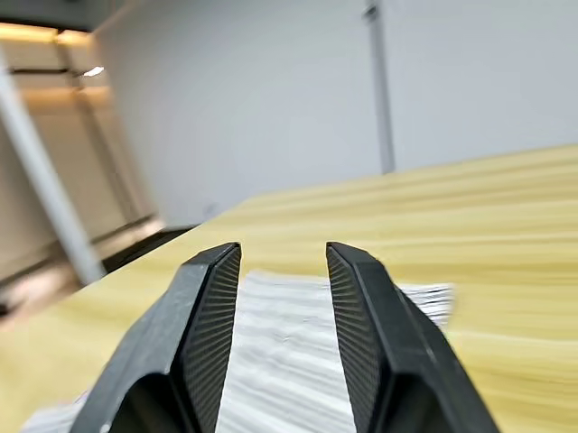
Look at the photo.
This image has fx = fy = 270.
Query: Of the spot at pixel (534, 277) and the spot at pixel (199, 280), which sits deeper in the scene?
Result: spot at pixel (534, 277)
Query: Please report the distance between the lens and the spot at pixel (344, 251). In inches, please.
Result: 3.4
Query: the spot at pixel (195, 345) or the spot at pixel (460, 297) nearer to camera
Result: spot at pixel (195, 345)
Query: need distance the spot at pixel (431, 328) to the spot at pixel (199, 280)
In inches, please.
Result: 2.2
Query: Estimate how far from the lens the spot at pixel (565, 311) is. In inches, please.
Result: 9.7
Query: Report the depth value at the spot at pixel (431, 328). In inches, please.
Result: 2.4
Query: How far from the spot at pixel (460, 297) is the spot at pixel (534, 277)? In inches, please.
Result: 3.3
